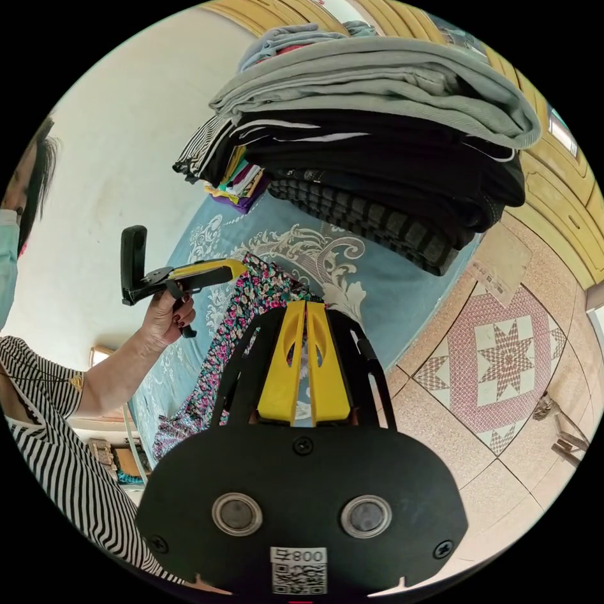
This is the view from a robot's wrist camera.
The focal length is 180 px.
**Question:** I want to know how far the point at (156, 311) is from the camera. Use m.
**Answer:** About 0.209 m

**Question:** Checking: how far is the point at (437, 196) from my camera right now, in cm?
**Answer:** About 11.7 cm

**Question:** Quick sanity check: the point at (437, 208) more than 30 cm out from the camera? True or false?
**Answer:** False

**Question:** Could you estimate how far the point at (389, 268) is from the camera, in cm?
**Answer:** About 21.6 cm

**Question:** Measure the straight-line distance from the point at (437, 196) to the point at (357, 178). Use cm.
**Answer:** About 8.2 cm

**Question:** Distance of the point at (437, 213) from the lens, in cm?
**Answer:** About 12.8 cm

